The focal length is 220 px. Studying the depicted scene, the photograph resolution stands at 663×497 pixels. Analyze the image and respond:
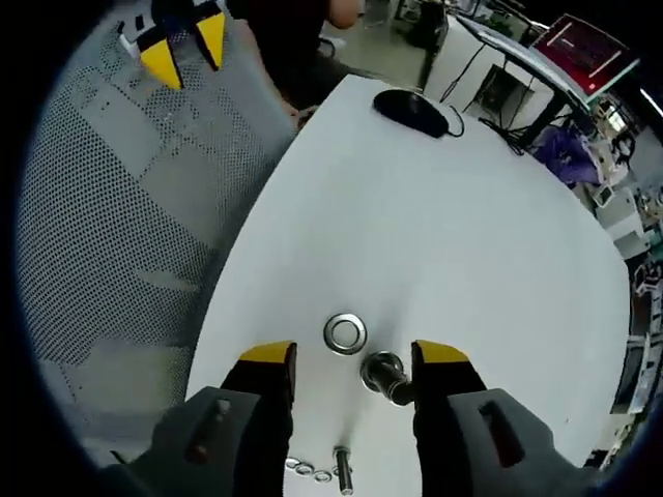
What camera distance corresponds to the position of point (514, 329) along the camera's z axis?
0.189m

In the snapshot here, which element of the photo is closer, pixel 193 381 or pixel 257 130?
pixel 193 381

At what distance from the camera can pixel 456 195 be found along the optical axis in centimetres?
23.9

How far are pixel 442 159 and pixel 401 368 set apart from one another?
0.834 ft

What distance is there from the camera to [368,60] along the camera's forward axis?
5.869ft

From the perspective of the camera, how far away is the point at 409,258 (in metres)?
0.207

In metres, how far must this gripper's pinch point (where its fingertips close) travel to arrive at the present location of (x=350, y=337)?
0.057

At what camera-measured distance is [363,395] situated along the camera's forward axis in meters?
0.163

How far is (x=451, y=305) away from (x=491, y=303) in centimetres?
5.8

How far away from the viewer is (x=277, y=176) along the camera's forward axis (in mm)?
226

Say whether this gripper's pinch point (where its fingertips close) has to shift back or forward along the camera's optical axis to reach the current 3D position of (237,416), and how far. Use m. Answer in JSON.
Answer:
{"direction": "back", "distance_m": 0.080}

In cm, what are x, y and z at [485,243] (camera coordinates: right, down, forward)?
(16.8, -0.5, 22.1)

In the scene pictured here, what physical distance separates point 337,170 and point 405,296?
15.2 centimetres

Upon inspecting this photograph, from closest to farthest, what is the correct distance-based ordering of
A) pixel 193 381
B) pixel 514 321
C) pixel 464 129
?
pixel 193 381, pixel 514 321, pixel 464 129

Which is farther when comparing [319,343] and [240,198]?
[240,198]

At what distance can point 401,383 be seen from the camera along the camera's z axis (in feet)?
0.347

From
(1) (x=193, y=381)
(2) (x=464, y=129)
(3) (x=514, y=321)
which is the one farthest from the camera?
(2) (x=464, y=129)

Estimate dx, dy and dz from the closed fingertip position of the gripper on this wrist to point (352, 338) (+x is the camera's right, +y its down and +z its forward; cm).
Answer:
(-0.3, 2.3, 5.2)

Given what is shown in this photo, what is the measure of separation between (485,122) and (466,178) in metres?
0.196

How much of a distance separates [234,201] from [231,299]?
112mm

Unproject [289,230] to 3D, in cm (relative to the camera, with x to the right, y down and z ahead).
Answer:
(-5.2, -1.7, 20.7)

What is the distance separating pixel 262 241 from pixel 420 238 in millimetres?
157

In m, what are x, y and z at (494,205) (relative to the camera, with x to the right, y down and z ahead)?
(0.204, -0.058, 0.242)

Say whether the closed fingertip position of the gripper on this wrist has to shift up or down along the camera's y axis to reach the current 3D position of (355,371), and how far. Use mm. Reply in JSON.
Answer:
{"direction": "down", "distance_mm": 53}

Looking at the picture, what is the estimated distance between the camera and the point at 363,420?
15.4 centimetres

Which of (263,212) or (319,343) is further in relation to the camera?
(263,212)

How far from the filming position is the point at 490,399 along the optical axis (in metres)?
0.048
